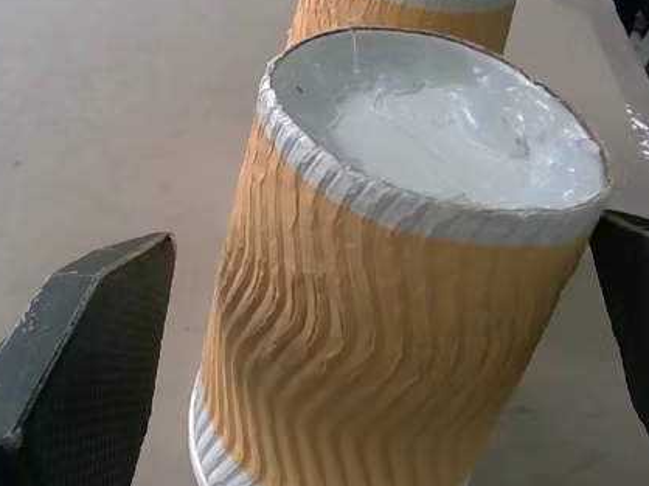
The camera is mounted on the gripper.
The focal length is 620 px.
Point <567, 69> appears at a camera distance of 31.7 cm.
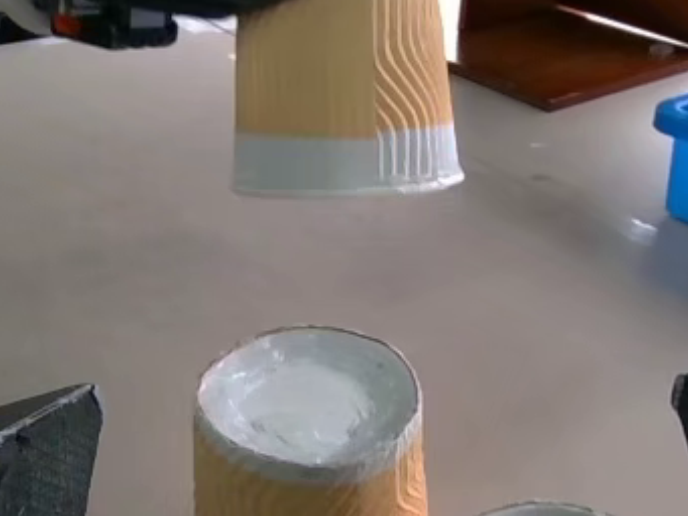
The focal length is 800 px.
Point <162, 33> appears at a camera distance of 29.4 cm.
